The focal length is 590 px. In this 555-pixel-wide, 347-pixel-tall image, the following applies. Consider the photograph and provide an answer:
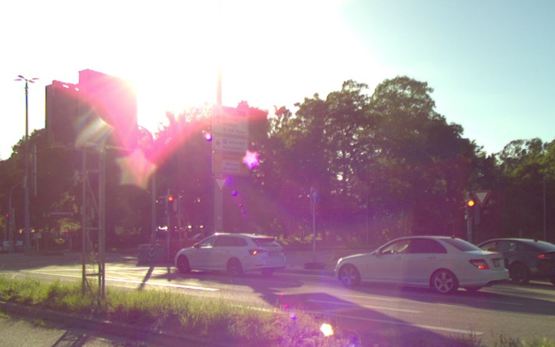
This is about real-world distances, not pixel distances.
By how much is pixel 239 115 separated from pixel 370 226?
50.4 meters

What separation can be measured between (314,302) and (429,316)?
2.75 meters

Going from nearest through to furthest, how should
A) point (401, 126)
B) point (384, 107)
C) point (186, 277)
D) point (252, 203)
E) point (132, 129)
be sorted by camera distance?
point (132, 129), point (186, 277), point (252, 203), point (384, 107), point (401, 126)

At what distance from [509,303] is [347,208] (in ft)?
190

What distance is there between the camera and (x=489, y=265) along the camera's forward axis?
13.9m

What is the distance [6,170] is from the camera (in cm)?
6372

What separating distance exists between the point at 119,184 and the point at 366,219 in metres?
29.8

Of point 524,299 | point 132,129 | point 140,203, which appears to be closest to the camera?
point 132,129

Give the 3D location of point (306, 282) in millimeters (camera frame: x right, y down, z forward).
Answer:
(892, 3219, 17654)

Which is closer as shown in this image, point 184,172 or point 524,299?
point 524,299

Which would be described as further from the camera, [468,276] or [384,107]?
[384,107]

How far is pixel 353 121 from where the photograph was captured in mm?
69966

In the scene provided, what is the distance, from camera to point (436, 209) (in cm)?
7956

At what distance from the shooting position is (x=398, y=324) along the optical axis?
8.98 metres

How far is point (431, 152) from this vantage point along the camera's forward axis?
244 ft

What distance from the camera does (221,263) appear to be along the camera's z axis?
64.6 feet

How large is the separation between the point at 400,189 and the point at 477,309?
62.5m

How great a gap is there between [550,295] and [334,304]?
6334mm

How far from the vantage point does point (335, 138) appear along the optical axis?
7131 cm

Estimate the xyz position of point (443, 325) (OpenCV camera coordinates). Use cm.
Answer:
(255, 228, 903)

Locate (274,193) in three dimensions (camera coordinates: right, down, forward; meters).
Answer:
(-0.38, 2.39, 69.63)

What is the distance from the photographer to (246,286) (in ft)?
52.5

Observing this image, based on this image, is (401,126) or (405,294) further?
(401,126)
